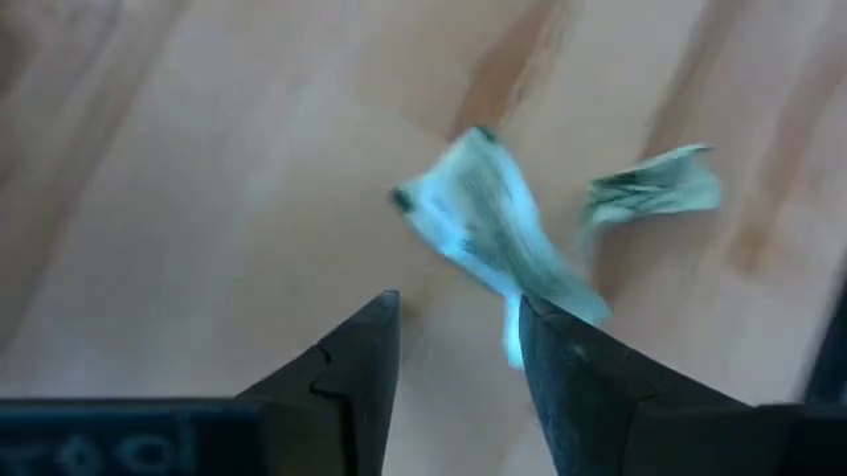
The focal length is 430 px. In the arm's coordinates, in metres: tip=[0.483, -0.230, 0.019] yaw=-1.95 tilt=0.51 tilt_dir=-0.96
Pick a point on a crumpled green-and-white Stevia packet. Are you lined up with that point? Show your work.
Crumpled green-and-white Stevia packet: at (490, 237)
Going straight down, the gripper lands at: (455, 313)
Offset right in the image ≈ 0.006 m
Offset up in the image ≈ 0.020 m
Image right, in the arm's axes = (cos(yaw), sin(yaw)) = (cos(-1.95), sin(-1.95)) = (-0.370, -0.929)
Image up, in the arm's axes = (-sin(yaw), cos(yaw)) = (0.929, -0.370)
Move = offset right × image right + offset up × image up = 0.006 × (-0.370, -0.929) + 0.020 × (0.929, -0.370) = (0.016, -0.013) m
Goal = tip + move = (0.483, -0.230) + (0.016, -0.013) = (0.499, -0.243) m
Distance to move = √(0.016² + (-0.013)²) = 0.021 m
Lined up (within 0.02 m)? 0.021 ≥ 0.02, so no
